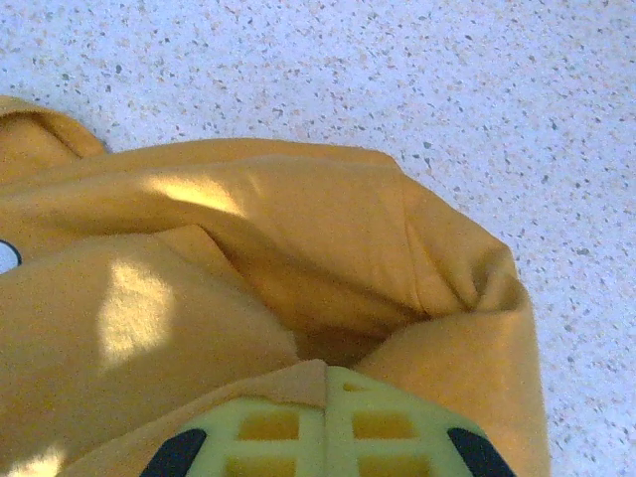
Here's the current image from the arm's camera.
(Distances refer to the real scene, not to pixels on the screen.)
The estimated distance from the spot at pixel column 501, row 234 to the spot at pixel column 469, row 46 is 10.9 centimetres.
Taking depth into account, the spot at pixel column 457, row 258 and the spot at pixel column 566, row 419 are 16.4 centimetres apart.
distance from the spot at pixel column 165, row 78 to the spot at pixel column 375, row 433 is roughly 20.3 centimetres
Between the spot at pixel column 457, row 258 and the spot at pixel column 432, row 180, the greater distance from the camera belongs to the spot at pixel column 432, row 180.
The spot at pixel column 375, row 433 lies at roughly 7.2 centimetres from the camera.
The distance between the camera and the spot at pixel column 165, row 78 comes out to 20.4 centimetres.
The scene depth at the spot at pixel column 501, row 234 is 21.6 centimetres.
